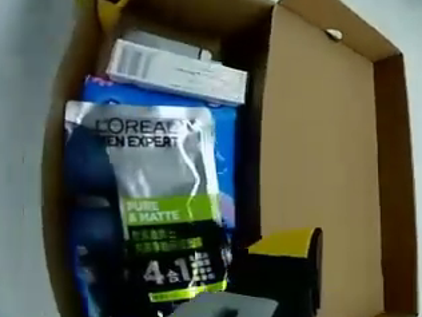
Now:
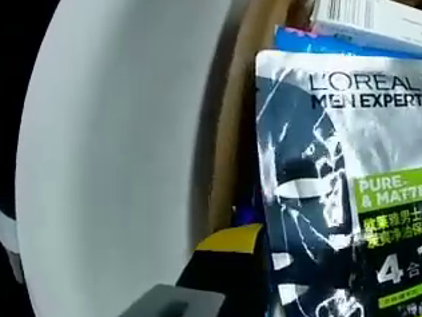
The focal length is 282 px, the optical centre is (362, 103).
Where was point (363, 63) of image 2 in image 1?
[134, 111]
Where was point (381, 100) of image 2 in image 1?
[144, 141]
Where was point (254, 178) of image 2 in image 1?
[71, 192]
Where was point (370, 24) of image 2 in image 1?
[146, 75]
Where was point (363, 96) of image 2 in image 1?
[130, 138]
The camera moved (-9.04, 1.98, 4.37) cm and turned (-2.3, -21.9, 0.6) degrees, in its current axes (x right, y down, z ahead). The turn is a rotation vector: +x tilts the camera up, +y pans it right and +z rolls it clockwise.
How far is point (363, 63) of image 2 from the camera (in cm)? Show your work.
Match in image 1: (134, 111)
Lens distortion: too large to triangulate
Depth by eye ≈ 15.4 cm
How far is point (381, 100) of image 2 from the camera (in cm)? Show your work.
Match in image 1: (144, 141)
Lens distortion: too large to triangulate
Depth by eye ≈ 15.1 cm
